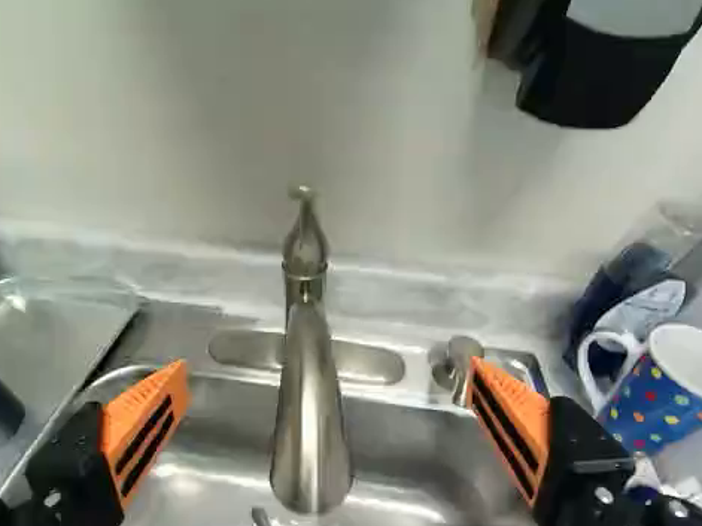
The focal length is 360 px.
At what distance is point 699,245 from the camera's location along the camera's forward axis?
37.3cm

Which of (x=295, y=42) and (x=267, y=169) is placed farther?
(x=267, y=169)

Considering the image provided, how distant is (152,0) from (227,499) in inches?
24.27

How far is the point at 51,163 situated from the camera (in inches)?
17.22

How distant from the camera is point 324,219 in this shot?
0.463 m

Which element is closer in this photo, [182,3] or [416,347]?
[182,3]

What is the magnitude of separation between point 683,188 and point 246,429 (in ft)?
1.993

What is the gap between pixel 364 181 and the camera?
1.396 ft

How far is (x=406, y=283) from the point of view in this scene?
486 millimetres

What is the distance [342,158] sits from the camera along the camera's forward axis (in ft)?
1.348

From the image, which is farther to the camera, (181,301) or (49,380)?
(181,301)

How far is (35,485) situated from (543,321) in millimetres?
543

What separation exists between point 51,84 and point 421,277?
0.486 metres

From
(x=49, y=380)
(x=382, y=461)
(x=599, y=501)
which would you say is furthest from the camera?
(x=382, y=461)

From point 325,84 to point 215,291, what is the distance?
0.321 meters

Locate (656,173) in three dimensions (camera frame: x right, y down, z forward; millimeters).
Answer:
(319, -93, 399)

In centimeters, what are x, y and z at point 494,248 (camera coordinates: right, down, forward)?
(18.2, -1.8, 47.4)

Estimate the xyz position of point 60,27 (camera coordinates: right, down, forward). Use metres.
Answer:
(-0.290, -0.235, 0.343)

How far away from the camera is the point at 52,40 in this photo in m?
0.350

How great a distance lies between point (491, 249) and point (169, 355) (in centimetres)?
44.6

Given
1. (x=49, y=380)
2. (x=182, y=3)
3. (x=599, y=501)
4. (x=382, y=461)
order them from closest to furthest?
1. (x=599, y=501)
2. (x=182, y=3)
3. (x=49, y=380)
4. (x=382, y=461)

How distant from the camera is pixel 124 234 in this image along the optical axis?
491 millimetres

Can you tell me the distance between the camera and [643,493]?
35.7 cm
